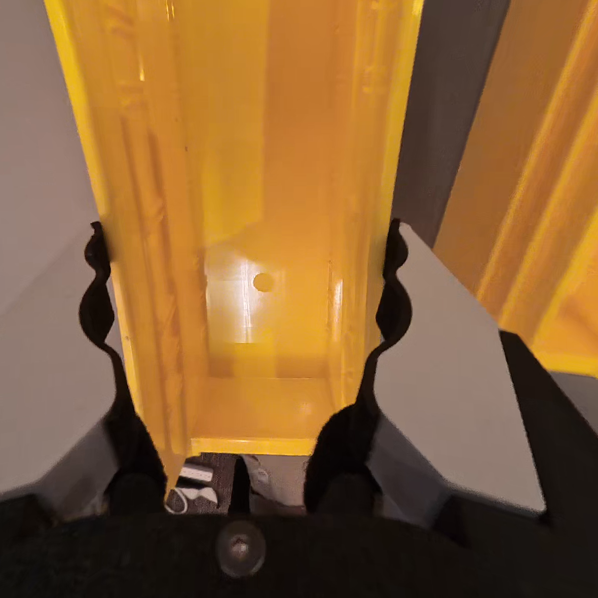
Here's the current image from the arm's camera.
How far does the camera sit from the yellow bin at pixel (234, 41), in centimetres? Roughly 20.5 centimetres from the viewpoint.
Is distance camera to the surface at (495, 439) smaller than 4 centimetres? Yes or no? No.
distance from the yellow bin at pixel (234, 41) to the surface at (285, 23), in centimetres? They're about 2.8 centimetres apart.
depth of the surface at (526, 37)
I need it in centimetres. Depth: 23.8 centimetres.
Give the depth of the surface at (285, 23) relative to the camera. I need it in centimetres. 20.2 centimetres from the camera.
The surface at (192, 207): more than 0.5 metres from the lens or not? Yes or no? No.
